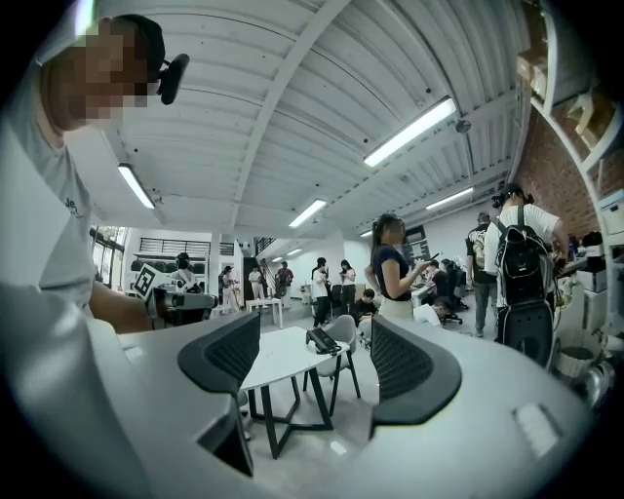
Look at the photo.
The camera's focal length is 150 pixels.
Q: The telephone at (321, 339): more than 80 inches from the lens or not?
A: No
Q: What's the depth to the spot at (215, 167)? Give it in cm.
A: Estimated at 189.2 centimeters.
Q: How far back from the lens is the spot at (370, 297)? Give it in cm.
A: Looks like 230.0 centimeters.
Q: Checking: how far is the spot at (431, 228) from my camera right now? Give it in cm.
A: The spot at (431, 228) sits about 420.8 centimeters away.
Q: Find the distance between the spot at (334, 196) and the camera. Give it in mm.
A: Estimated at 3104 millimeters.
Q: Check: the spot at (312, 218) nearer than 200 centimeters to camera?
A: No
